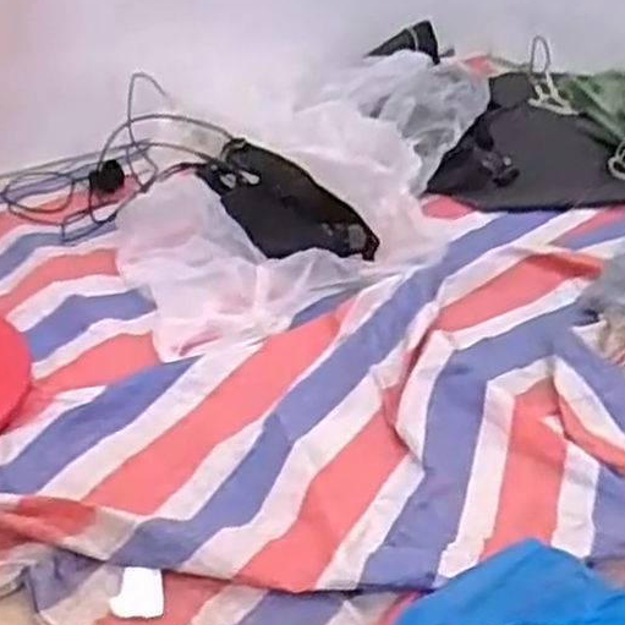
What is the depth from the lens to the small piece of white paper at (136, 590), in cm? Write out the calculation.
Opposite edges: (109, 601), (164, 600)
True size parallel to the image plane: about 6.0 cm
Size in the image = sqrt((164 - 109)^2 + (601 - 600)^2) = 55 px
Focal length: about 900 px
Distance = focal length * true size / size in the image = 900 * 6.0 / 55 = 98.2 cm
